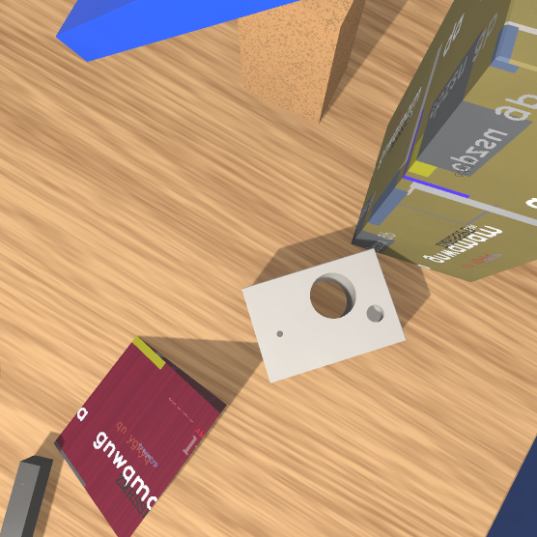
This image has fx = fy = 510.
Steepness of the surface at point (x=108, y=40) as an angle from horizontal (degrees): 90
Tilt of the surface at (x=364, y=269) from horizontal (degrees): 0
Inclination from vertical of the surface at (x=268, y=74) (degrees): 0
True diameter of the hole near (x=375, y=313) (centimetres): 1.1
